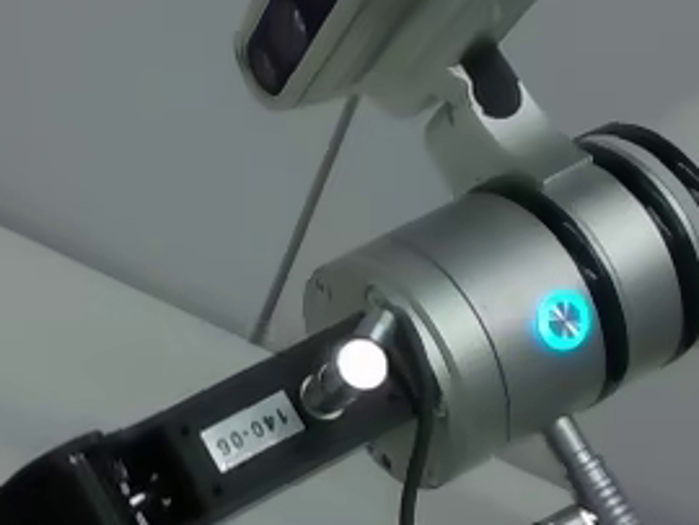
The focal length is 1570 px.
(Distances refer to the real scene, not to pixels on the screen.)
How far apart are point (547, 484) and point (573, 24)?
0.224 m

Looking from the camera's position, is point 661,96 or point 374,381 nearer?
point 374,381

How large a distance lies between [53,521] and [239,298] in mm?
503

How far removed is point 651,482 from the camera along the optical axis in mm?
803

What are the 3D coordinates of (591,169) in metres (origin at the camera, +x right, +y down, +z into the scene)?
(0.061, -0.024, 0.414)

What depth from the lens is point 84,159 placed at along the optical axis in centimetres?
83.6

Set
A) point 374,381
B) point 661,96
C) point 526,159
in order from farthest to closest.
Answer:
point 661,96
point 526,159
point 374,381

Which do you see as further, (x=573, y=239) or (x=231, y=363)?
(x=231, y=363)

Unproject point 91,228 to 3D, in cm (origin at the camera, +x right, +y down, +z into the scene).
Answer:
(-13.8, -1.8, 84.2)

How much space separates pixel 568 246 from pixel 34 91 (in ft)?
1.641

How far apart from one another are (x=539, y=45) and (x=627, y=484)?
0.725 ft

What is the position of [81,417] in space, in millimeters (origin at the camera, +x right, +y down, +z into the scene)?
(-109, 64, 635)

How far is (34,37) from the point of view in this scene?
83.1 cm

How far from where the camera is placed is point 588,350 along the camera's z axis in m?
0.393

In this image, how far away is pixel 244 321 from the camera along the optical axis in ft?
2.728

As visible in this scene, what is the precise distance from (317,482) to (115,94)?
26.3 cm

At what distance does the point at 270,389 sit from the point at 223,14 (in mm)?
479

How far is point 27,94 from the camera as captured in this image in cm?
83.7

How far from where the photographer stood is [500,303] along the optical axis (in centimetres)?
38.3

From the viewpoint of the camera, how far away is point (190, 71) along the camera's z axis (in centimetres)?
81.6

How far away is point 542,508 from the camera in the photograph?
29.76 inches

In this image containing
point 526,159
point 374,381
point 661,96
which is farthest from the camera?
point 661,96
